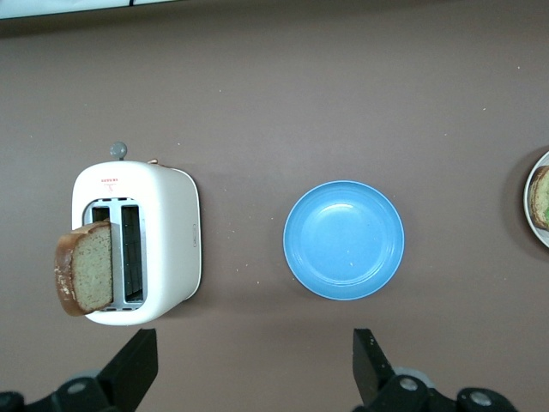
**In image coordinates where y increases downward, which object has the smaller y value: the toaster at (147, 199) or the slice at (82, 269)?**
The toaster.

**Rotate the picture 90 degrees clockwise: which edge, top or bottom, is the toaster at (147, 199) now closer to?**
Top.

**Someone sees this photo directly on a screen. Which half, right or left, should they look at to find the toaster at (147, 199)?**
Left.

